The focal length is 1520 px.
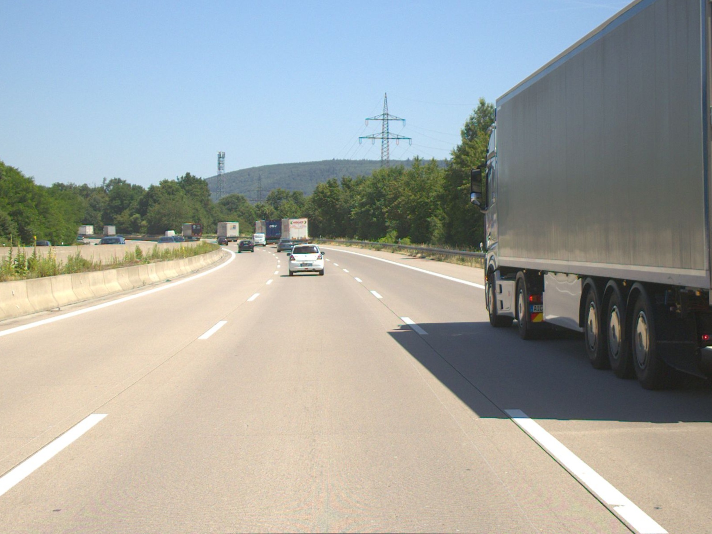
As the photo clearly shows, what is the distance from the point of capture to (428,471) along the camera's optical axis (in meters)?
10.0

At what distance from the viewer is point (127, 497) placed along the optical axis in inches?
354

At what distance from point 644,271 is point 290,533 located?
8735mm

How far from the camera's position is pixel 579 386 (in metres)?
15.6

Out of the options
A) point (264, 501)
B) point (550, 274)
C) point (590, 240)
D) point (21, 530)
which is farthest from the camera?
point (550, 274)

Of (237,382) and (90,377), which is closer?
(237,382)

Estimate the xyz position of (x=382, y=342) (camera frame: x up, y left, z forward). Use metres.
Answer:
(-1.12, -0.39, 22.65)

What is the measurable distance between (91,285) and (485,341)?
2525 centimetres

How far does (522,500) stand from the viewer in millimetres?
8871

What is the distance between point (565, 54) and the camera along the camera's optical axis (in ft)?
66.0

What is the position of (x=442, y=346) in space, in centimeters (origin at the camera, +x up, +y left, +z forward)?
(-112, -123, 2162)

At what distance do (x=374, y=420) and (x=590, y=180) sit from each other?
23.0 ft

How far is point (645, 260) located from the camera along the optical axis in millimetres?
15646

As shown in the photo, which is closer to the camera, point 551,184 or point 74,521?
point 74,521

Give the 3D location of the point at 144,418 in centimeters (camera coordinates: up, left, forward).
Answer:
(-130, 183, 1316)

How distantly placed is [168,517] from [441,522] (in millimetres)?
1495

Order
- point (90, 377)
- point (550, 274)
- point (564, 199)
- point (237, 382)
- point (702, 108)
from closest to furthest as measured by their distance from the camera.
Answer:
point (702, 108), point (237, 382), point (90, 377), point (564, 199), point (550, 274)

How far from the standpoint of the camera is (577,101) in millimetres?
19538

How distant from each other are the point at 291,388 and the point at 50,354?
266 inches

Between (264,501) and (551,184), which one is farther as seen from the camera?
(551,184)

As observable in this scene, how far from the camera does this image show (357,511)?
8.60 m

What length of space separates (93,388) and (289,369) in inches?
112

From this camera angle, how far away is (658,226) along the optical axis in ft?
49.5
